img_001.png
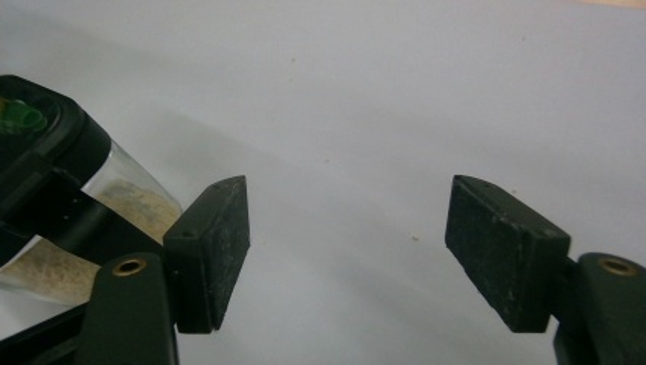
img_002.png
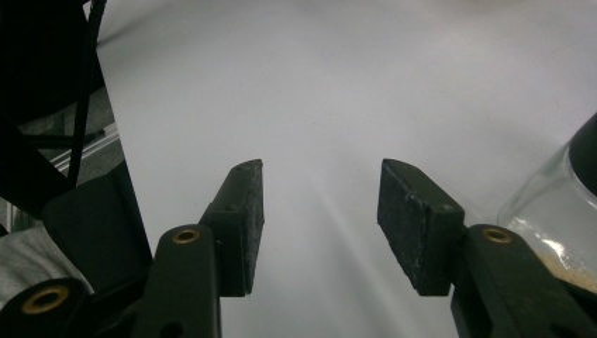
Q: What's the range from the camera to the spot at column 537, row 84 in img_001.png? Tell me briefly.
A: Around 20 cm.
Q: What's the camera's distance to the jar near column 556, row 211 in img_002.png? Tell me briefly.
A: I'd say 15 cm.
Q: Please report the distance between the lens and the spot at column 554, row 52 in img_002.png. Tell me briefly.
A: Maybe 19 cm.
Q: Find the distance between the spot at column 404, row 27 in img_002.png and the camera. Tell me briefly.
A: Looks like 23 cm.
